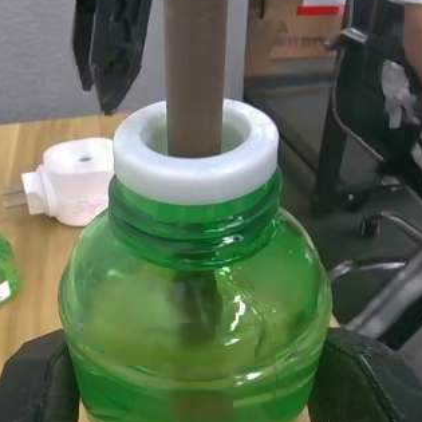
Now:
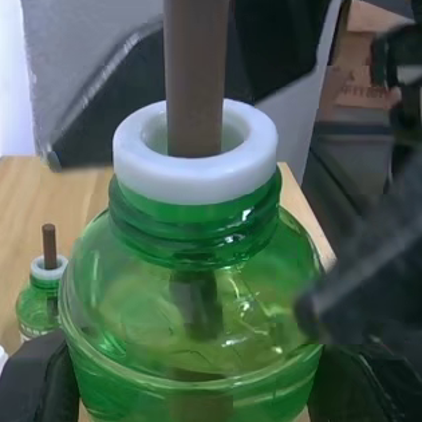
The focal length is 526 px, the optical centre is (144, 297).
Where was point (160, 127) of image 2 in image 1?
on the gripper
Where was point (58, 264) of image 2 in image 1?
out of view
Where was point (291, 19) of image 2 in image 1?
out of view
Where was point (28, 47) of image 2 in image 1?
out of view
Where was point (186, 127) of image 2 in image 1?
on the gripper
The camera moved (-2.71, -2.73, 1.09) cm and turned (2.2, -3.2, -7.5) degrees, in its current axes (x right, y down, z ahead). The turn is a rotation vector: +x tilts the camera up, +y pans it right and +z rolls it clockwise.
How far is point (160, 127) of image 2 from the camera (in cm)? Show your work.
Same point in image 1: it moves with the camera, so can't triangulate
Estimated depth ≈ 6.9 cm
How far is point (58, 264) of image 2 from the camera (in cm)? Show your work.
Same point in image 1: out of view, so can't triangulate
Estimated depth ≈ 28.4 cm
